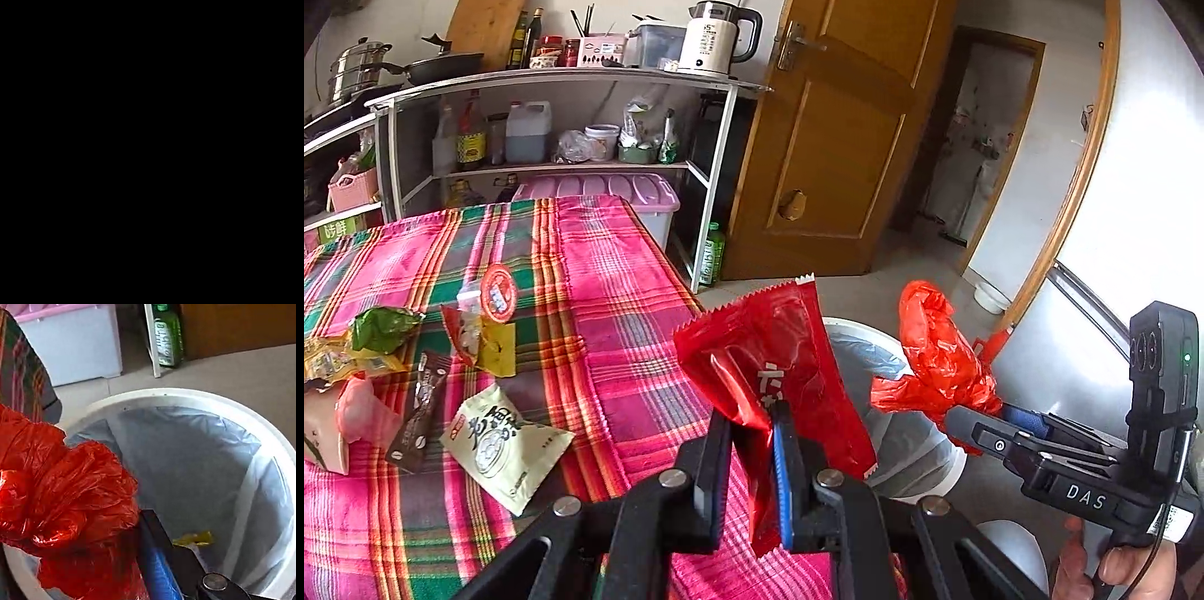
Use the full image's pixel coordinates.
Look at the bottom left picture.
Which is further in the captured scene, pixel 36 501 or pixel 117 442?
pixel 117 442

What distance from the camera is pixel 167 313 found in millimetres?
1061

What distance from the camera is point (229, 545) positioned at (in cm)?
34.3

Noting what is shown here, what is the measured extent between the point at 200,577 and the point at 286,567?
0.142 m

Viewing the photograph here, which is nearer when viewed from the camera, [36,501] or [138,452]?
[36,501]

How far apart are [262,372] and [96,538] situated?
46.05 inches

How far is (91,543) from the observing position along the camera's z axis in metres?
0.104

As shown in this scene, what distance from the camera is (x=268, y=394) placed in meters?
1.063

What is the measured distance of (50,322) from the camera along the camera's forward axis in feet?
3.185

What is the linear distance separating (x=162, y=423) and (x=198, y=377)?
853mm

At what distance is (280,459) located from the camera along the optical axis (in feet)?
0.880

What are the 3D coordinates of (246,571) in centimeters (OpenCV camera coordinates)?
(10.4, 11.7, 31.4)

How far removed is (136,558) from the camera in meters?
0.114

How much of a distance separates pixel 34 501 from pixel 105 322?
3.308 ft

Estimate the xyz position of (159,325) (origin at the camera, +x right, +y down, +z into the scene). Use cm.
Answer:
(5.1, -41.3, 105.9)

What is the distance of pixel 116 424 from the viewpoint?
1.094 feet

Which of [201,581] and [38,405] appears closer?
[201,581]
